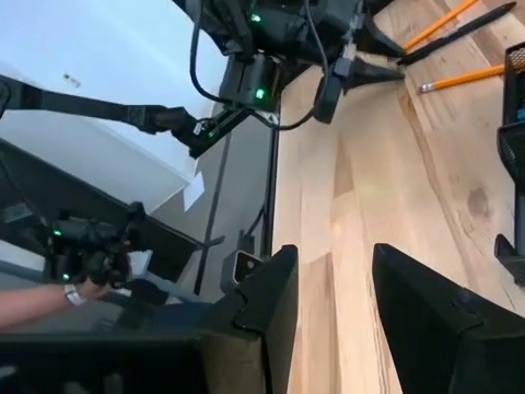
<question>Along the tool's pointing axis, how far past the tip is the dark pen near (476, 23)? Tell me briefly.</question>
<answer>I'd say 36.4 cm.</answer>
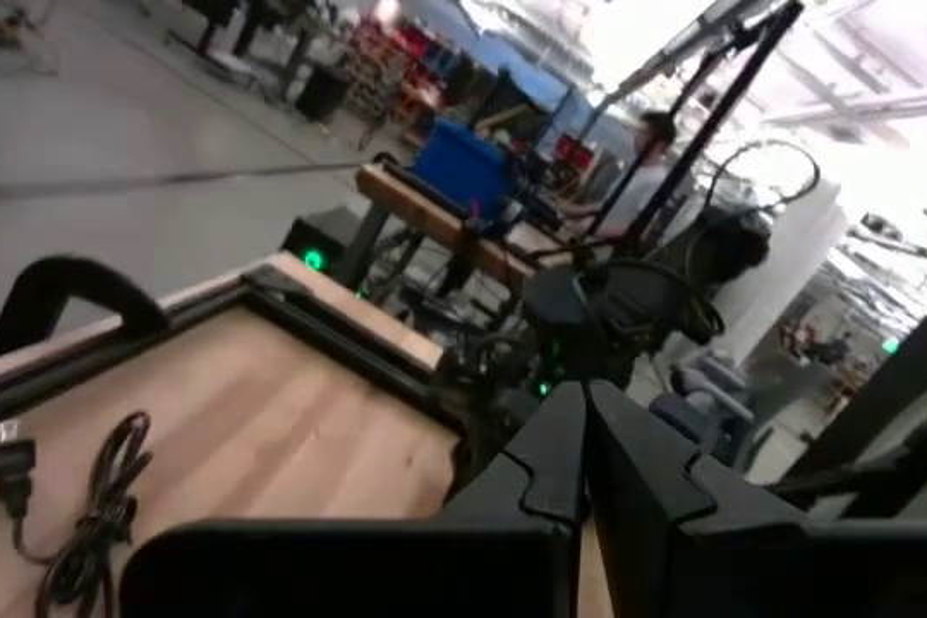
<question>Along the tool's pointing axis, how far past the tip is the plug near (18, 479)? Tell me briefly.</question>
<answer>I'd say 13.9 cm.</answer>
